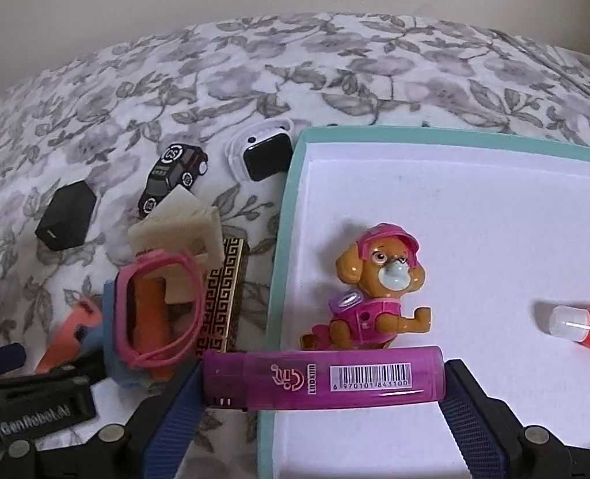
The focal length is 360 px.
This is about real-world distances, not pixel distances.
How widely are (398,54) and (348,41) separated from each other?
0.209ft

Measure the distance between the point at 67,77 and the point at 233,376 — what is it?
64.1cm

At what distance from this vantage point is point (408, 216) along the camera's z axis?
0.221 m

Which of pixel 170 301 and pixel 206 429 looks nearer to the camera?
pixel 206 429

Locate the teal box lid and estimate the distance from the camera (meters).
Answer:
[487,135], 0.219 meters

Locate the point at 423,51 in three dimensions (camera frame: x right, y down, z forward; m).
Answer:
(0.140, -0.216, 0.341)

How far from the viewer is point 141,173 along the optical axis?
0.950 feet

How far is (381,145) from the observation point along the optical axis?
24.1 centimetres

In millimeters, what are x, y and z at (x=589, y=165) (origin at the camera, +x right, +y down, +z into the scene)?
(238, -67, 212)

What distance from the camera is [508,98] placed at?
28.2cm

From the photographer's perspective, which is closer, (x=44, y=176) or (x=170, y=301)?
(x=170, y=301)

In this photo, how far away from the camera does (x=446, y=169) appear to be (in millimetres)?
237

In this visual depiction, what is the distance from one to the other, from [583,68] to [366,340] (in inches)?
19.05

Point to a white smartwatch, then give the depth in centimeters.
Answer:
(259, 150), 24.2 centimeters

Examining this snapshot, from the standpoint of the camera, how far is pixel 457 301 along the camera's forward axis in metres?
0.185

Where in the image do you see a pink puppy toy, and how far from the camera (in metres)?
(375, 288), 0.168 metres

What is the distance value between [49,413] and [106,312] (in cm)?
7.1

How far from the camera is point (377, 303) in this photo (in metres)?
0.165

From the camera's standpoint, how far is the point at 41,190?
12.33 inches

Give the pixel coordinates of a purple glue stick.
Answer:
[322,380]

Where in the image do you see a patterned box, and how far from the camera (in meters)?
(225, 303), 0.194 meters
